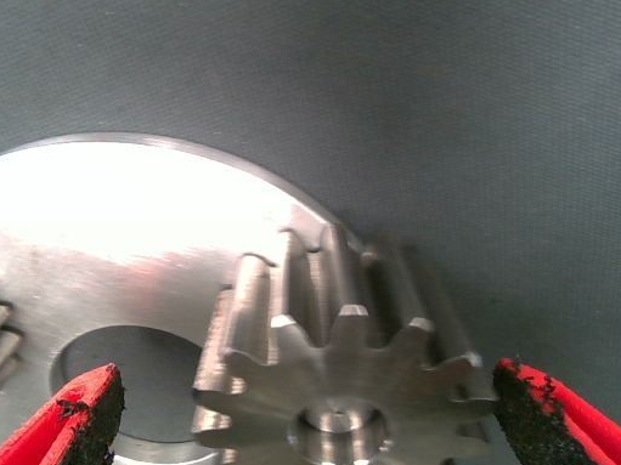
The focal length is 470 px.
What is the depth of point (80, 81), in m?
0.09
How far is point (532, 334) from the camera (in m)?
0.11
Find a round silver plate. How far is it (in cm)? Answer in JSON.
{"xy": [95, 232], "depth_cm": 9.3}
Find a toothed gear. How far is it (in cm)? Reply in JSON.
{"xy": [336, 406], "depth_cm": 7.6}
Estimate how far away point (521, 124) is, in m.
0.09
